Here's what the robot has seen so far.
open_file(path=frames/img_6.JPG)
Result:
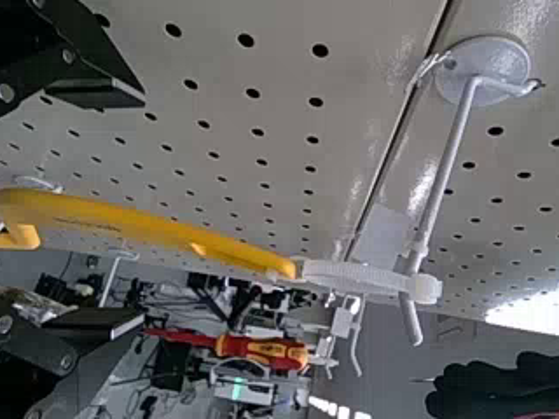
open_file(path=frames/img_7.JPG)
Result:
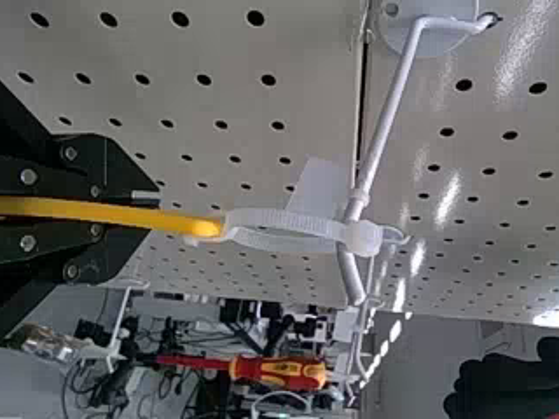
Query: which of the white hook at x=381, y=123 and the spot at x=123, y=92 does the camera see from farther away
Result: The spot at x=123, y=92.
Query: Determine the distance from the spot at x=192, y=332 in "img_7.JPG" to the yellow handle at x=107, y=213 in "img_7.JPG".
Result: 107.6 inches.
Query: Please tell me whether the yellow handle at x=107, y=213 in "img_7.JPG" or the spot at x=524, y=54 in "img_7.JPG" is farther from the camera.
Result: The spot at x=524, y=54 in "img_7.JPG".
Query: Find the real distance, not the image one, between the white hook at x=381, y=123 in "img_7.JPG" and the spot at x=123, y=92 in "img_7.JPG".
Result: 5.3 inches.
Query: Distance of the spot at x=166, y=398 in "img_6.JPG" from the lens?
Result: 132.7 inches.
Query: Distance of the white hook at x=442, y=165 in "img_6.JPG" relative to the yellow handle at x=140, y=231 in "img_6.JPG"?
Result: 3.8 inches.
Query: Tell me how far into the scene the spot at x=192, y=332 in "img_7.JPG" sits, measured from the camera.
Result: 104.2 inches.
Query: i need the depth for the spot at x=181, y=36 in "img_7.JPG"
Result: 6.0 inches.
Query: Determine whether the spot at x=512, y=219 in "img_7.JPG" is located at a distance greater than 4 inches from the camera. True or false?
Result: True.
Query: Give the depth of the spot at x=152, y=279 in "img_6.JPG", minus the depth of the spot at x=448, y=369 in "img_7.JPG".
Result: -20.6 inches.
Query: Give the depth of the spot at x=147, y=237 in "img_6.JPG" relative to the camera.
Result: 4.7 inches.
